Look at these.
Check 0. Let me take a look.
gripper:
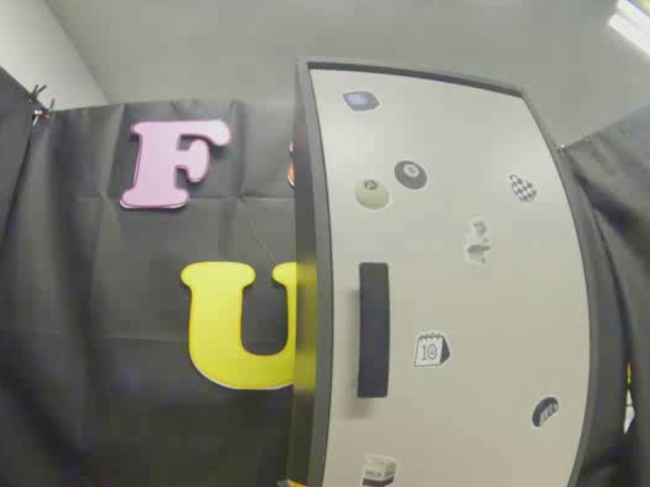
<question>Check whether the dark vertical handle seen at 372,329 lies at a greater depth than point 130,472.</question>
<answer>no</answer>
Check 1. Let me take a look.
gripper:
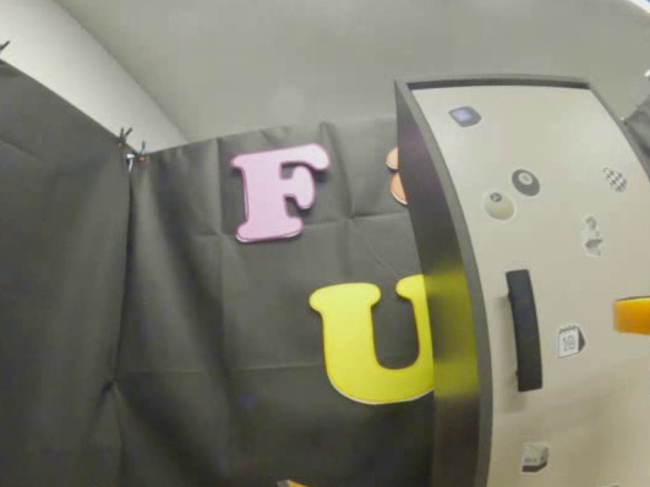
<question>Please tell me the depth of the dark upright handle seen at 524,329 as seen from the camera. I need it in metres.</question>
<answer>0.369</answer>
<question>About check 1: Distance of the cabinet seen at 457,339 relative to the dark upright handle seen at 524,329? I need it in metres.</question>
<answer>0.164</answer>
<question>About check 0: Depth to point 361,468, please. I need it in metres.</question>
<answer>0.330</answer>
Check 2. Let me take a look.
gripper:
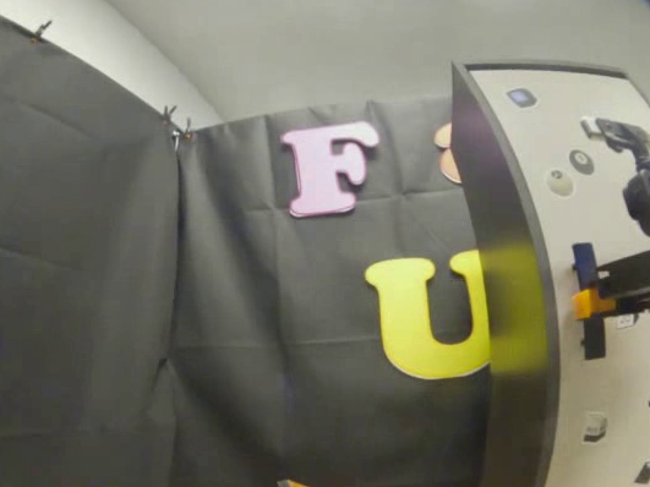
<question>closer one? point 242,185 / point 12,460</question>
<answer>point 12,460</answer>
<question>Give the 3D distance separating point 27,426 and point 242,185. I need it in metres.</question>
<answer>0.889</answer>
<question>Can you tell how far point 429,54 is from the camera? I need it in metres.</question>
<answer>2.224</answer>
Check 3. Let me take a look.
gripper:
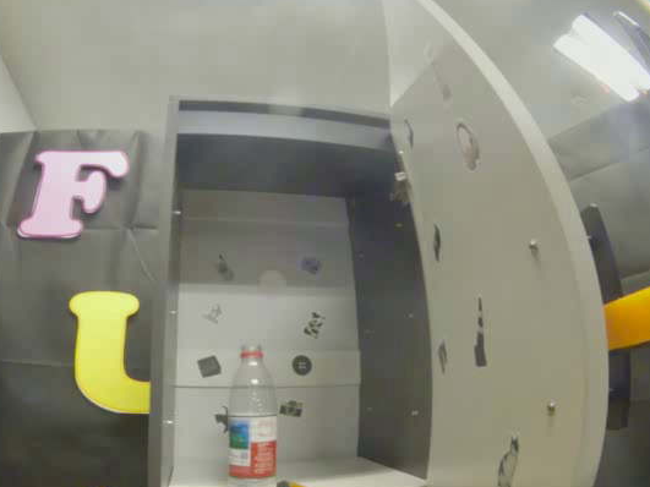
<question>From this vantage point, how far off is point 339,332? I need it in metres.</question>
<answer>0.728</answer>
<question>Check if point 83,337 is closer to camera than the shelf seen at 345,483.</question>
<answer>no</answer>
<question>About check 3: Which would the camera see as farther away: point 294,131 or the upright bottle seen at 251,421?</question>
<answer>point 294,131</answer>
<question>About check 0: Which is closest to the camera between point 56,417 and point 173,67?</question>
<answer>point 56,417</answer>
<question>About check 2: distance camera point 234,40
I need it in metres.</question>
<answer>2.080</answer>
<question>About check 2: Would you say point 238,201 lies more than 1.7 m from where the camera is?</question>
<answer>no</answer>
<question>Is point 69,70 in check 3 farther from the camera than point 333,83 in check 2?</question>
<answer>no</answer>
